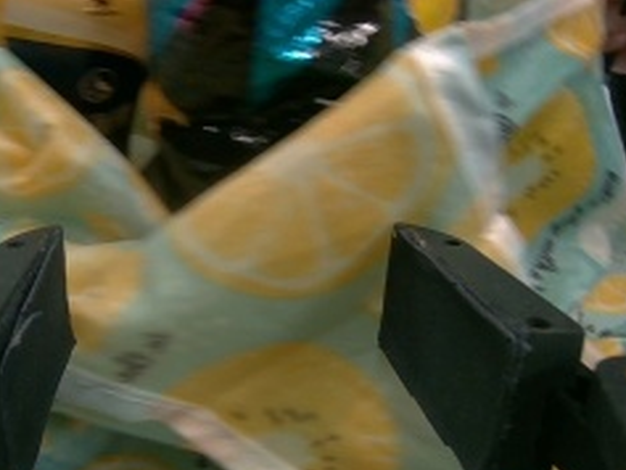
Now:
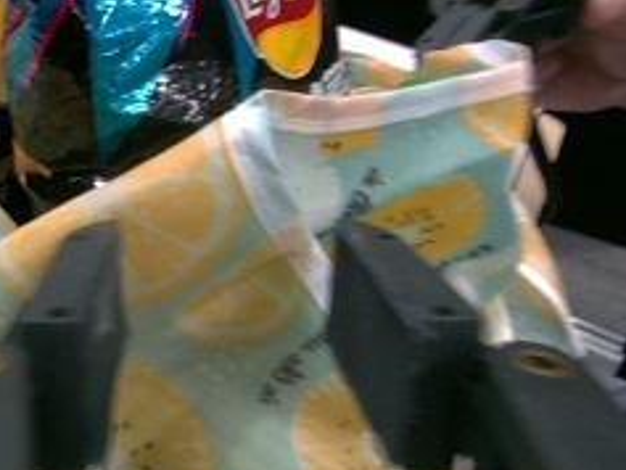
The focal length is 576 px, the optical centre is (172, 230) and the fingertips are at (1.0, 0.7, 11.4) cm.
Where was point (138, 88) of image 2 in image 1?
[301, 34]
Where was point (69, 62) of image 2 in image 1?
[237, 1]
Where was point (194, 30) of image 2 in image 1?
out of view
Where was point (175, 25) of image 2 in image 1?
out of view
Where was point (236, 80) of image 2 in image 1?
[390, 38]
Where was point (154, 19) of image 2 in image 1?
out of view
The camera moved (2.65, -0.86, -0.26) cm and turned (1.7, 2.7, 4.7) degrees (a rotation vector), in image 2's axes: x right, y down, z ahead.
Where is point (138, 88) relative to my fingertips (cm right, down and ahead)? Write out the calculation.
Same point in image 1: (301, 34)
Lens distortion: small
Corrected for the turn = (301, 34) rotated by (-1.7, -2.7, -4.7) degrees = (256, 46)
Disparity in x = 256 - 138 = 118 px
Pixels from centre = 256 - 172 = 84 px
Depth = (focal length * move right - pixels from centre * move ahead) / disparity = (576 * 2.65 - 84 * (-0.26)) / 118 = (1526.4 - (-21.84)) / 118 = 1548.24 / 118 = 13.1 cm
Right of the camera = (x - centre x) * depth / focal length = (138 - 172) * 13.1 / 576 = -0.8 cm
Down from the camera = (y - centre y) * depth / focal length = (88 - 230) * 13.1 / 576 = -3.2 cm
From the fingertips = (right, down, depth) - fingertips = (-0.8, -3.2, 13.1) - (1.0, 0.7, 11.4) = (-1.8, -3.9, 1.7) cm
Between the fingers? no
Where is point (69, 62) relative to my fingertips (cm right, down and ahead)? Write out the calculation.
Same point in image 1: (237, 1)
Lens distortion: small
Corrected for the turn = (237, 1) rotated by (-1.7, -2.7, -4.7) degrees = (191, 18)
Disparity in x = 191 - 69 = 122 px
Pixels from centre = 191 - 172 = 19 px
Depth = (focal length * move right - pixels from centre * move ahead) / disparity = (576 * 2.65 - 19 * (-0.26)) / 122 = (1526.4 - (-4.94)) / 122 = 1531.34 / 122 = 12.6 cm
Right of the camera = (x - centre x) * depth / focal length = (69 - 172) * 12.6 / 576 = -2.3 cm
Down from the camera = (y - centre y) * depth / focal length = (62 - 230) * 12.6 / 576 = -3.7 cm
From the fingertips = (right, down, depth) - fingertips = (-2.3, -3.7, 12.6) - (1.0, 0.7, 11.4) = (-3.3, -4.4, 1.2) cm
Between the fingers? no
